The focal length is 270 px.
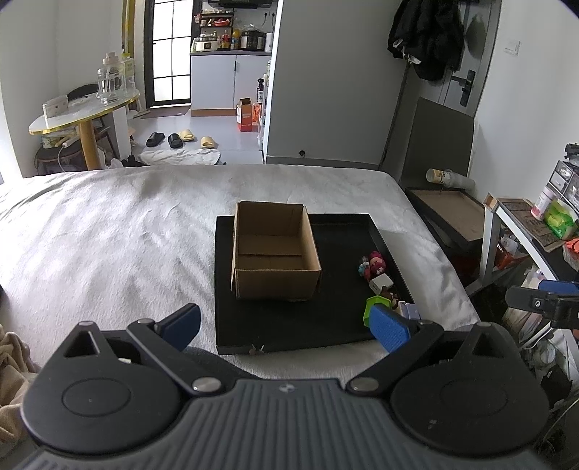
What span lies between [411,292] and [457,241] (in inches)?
12.71

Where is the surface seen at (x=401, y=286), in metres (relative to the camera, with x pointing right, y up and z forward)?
(0.252, -0.096, 0.551)

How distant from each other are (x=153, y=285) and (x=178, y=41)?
127.58 inches

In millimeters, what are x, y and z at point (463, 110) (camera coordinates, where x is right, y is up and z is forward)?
(895, 673, 1030)

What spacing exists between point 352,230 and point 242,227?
0.288 m

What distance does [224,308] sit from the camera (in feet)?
1.593

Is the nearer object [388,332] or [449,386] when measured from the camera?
[449,386]

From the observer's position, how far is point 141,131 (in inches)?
87.42

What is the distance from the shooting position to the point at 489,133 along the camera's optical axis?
0.895 metres

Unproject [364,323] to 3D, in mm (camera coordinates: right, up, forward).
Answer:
(148, -153, 488)

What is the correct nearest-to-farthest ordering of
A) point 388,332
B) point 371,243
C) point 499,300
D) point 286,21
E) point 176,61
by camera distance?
point 388,332 → point 371,243 → point 499,300 → point 286,21 → point 176,61

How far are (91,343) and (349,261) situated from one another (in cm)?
58.2

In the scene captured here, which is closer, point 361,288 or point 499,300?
point 361,288

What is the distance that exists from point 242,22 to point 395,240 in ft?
10.099

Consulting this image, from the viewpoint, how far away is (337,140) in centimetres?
182.2

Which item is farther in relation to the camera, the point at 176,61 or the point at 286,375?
the point at 176,61

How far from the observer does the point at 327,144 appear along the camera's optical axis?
1.840m

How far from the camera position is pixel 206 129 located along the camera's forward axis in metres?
2.325

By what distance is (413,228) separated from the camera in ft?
2.425

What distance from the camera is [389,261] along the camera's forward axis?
23.87 inches

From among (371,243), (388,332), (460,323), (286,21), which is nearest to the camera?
(388,332)

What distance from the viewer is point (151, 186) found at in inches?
30.95

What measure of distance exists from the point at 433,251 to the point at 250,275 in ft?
1.667
